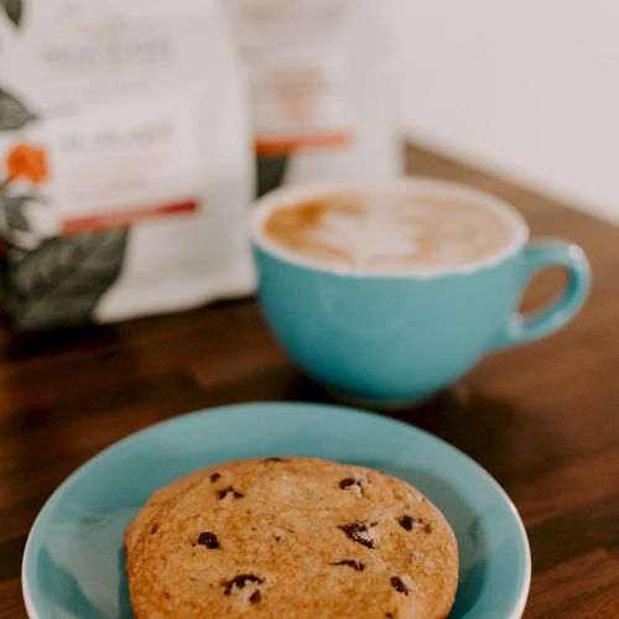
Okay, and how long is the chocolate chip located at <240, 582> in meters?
0.010 m
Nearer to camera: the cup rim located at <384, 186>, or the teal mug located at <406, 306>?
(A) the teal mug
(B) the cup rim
A
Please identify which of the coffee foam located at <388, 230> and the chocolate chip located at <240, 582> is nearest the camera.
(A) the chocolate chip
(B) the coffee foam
A
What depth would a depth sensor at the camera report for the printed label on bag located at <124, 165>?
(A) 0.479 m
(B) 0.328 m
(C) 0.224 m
A
